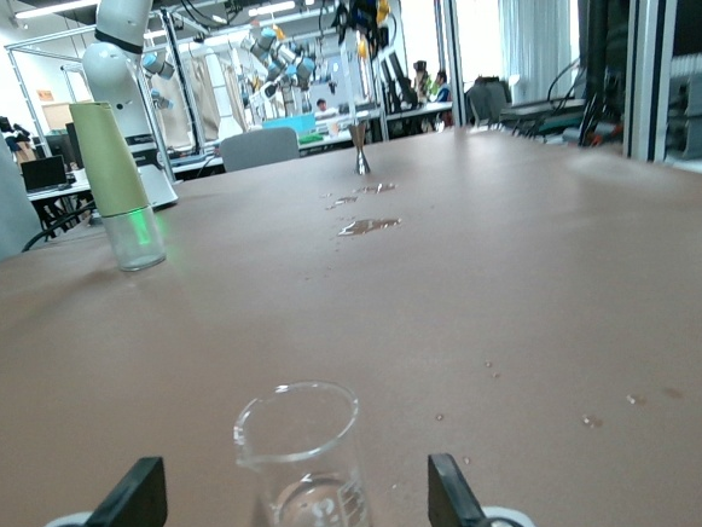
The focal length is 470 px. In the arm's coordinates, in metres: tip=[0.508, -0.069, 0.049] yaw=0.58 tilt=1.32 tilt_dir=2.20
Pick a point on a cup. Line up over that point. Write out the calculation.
Cup: pixel (295, 434)
Spot straight below the gripper: (298, 463)
Offset right in the image ≈ -0.007 m
Offset up in the image ≈ 0.038 m
Image right, in the arm's axes = (cos(yaw), sin(yaw)) = (cos(0.58), sin(0.58)) = (0.836, 0.548)
Image up, in the arm's axes = (-sin(yaw), cos(yaw)) = (-0.548, 0.836)
Move = offset right · image right + offset up · image up = -0.007 · (0.836, 0.548) + 0.038 · (-0.548, 0.836) = (-0.027, 0.028) m
Goal = tip + move = (0.508, -0.069) + (-0.027, 0.028) = (0.481, -0.041) m
Distance to move = √((-0.027)² + 0.028²) = 0.039 m
Lined up before moving (within 0.02 m)? 0.039 ≥ 0.02, so no
